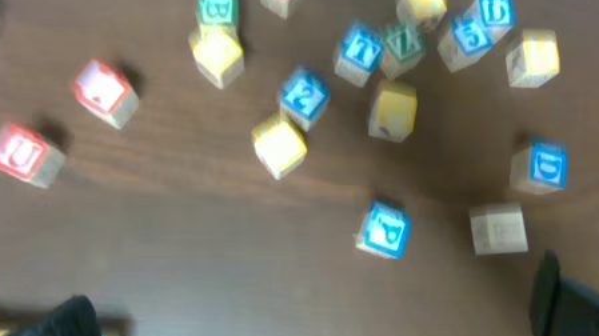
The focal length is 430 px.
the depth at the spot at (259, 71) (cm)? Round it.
Estimated at 38 centimeters.
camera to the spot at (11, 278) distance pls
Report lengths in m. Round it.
Estimated at 0.33 meters.
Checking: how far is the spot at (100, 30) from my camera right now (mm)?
377 millimeters, roughly.
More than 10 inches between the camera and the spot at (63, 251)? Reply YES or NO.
YES
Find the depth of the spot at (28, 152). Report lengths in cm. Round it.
Close to 32 centimeters.
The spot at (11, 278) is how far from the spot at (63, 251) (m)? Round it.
Roughly 0.04 meters.
